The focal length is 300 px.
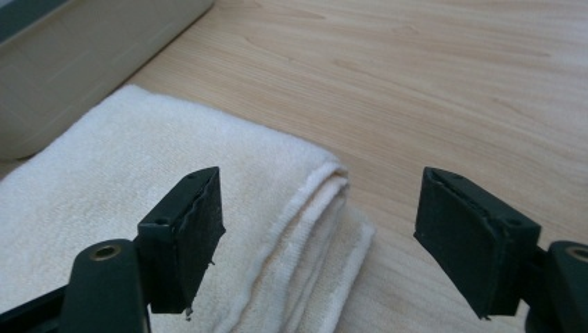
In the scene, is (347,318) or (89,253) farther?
(347,318)

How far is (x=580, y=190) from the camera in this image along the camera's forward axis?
155mm

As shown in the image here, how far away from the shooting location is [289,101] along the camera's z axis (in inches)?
8.70

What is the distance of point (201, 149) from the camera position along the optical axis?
0.138 m

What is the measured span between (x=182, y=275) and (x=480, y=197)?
0.242ft

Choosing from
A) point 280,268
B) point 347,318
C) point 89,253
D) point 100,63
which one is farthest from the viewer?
point 100,63

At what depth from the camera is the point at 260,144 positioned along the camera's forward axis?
0.428ft

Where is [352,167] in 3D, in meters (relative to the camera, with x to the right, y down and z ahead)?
(0.036, 0.001, 0.182)

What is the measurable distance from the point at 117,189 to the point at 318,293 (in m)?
0.098

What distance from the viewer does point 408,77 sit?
0.218 meters

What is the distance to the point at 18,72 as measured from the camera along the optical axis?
0.194m

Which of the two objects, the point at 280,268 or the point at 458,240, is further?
the point at 280,268

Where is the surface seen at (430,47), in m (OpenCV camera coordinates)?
(0.106, -0.092, 0.233)

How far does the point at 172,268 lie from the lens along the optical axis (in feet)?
0.214

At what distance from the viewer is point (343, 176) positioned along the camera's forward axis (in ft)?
0.415

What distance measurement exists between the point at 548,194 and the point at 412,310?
0.316ft

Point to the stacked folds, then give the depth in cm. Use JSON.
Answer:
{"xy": [312, 208], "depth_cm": 11.4}

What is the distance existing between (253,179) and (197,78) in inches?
6.39
